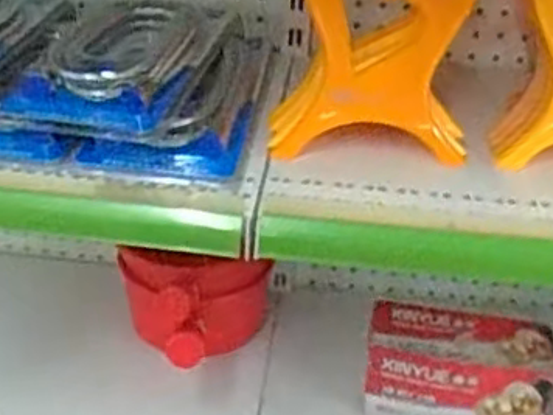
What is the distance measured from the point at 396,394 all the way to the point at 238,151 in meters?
0.35

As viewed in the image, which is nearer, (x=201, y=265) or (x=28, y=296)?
(x=201, y=265)

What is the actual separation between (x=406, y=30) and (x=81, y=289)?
638mm

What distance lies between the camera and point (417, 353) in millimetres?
923

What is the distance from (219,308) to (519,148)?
0.40 meters

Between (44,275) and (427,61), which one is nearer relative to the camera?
(427,61)

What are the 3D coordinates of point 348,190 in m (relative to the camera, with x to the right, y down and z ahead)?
(0.058, -0.014, 0.705)

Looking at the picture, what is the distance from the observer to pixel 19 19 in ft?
2.81

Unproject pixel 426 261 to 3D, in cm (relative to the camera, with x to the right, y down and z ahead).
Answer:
(11.3, 4.1, 65.9)

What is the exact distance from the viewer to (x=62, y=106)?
72.0cm

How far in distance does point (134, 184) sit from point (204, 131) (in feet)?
0.26

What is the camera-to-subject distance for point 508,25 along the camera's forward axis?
37.62 inches

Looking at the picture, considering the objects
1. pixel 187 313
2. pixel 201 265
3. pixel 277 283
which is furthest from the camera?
pixel 277 283

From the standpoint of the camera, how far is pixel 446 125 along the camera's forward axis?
0.75m

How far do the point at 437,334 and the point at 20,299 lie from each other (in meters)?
0.59

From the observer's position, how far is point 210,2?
98.1cm

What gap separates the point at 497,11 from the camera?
94.5 cm

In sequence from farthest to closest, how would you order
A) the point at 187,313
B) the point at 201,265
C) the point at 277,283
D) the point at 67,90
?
1. the point at 277,283
2. the point at 201,265
3. the point at 187,313
4. the point at 67,90

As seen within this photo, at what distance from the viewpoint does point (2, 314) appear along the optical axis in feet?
3.94

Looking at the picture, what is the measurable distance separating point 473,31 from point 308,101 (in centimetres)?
29.5

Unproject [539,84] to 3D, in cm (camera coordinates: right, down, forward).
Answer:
(22.8, -10.6, 75.7)

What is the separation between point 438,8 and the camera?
724 mm

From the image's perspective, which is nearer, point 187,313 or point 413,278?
point 187,313
